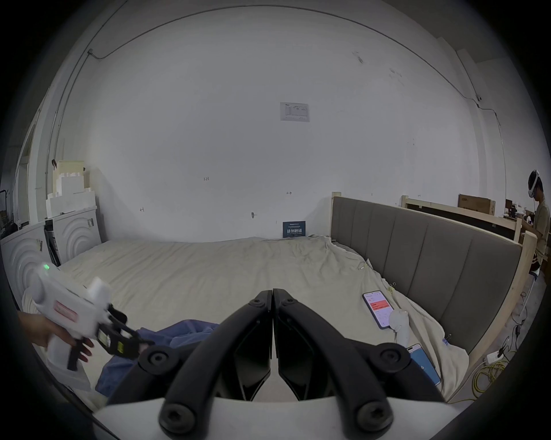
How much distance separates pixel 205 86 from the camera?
0.940m

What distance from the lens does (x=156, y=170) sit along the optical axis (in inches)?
41.28

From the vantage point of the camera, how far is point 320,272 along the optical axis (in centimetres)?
66.6

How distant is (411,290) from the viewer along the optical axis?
1.261 ft

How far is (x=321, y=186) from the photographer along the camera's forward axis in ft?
3.935

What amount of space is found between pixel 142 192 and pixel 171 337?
1.262m

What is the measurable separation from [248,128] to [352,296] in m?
1.198

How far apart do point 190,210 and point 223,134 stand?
24.43 inches

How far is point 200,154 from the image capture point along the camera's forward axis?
106.9cm

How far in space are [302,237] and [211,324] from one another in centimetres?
89.0

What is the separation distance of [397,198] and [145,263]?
205.4 cm

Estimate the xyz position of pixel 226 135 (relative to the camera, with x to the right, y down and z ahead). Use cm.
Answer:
(-36.2, -62.7, 105.8)

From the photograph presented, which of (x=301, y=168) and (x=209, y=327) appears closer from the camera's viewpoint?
(x=209, y=327)

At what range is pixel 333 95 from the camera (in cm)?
104.9

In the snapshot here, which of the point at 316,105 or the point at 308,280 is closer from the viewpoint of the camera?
the point at 308,280

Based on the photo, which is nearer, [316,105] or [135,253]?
[135,253]

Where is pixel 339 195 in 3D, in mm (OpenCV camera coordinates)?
(461, -179, 1120)

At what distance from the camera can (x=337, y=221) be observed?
1041 millimetres

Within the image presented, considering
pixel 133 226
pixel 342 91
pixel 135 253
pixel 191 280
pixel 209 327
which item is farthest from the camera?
pixel 133 226

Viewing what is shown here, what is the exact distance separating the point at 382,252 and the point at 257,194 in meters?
0.891

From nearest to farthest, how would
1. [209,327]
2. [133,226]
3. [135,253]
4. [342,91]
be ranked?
[209,327] → [135,253] → [342,91] → [133,226]

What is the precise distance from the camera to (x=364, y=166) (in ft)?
3.920

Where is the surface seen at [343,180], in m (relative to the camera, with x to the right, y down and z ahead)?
(0.543, -0.318, 1.206)
